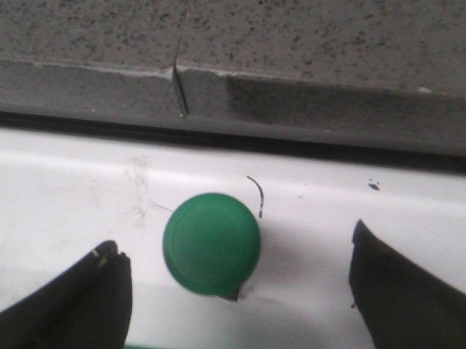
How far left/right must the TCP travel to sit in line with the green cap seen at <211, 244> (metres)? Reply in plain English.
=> Looks like 0.010 meters left.
